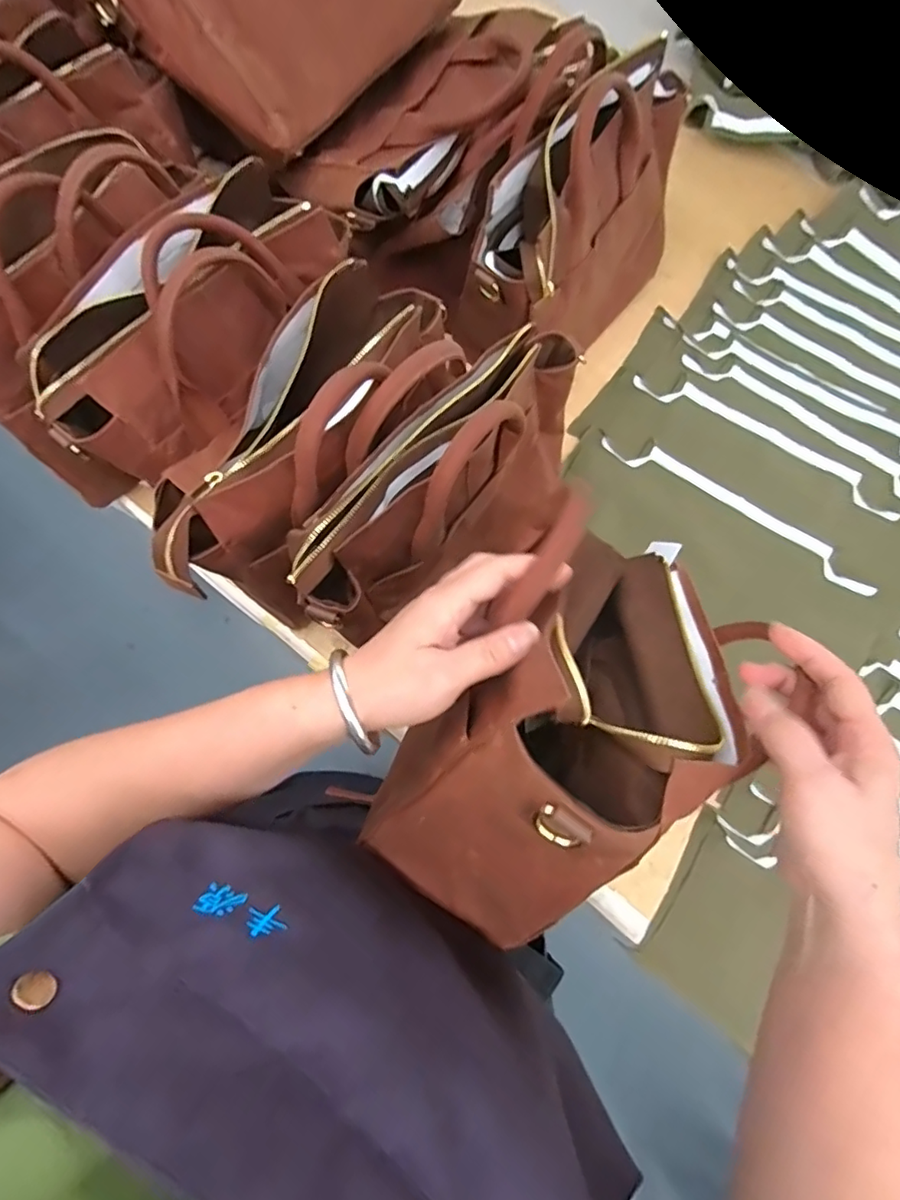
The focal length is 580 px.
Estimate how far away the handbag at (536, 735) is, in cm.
35.1
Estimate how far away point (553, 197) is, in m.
0.502
